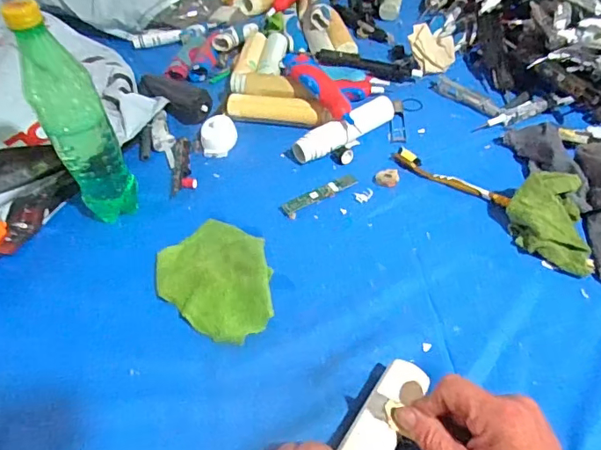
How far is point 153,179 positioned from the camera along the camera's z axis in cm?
61.1

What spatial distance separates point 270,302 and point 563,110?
0.457 m

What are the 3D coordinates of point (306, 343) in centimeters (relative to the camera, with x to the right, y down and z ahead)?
(0.5, 10.5, 43.7)

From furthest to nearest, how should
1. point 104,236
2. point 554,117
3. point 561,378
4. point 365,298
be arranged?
point 554,117
point 104,236
point 365,298
point 561,378

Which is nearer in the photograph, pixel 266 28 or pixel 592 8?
pixel 592 8

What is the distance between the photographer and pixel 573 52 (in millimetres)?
620

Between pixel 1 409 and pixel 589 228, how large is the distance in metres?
0.571

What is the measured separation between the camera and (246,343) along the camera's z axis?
0.443m

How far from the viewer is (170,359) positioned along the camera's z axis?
17.44 inches

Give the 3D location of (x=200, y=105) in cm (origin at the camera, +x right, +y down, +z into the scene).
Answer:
(-13.3, -16.0, 66.1)

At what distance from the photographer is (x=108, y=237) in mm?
549

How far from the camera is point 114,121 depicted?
672 mm

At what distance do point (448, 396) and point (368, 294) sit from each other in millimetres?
155

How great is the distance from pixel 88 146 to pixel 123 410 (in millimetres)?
256

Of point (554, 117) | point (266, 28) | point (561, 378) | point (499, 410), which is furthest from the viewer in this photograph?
point (266, 28)

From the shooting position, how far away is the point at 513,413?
0.975 feet

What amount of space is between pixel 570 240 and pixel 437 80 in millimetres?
312

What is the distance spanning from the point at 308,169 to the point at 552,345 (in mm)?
320

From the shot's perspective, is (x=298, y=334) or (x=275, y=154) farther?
(x=275, y=154)

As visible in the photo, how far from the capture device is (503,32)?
2.345 ft

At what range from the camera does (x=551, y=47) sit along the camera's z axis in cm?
61.2

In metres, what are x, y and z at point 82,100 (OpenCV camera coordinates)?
(-0.210, -0.120, 0.476)

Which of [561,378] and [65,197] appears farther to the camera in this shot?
[65,197]
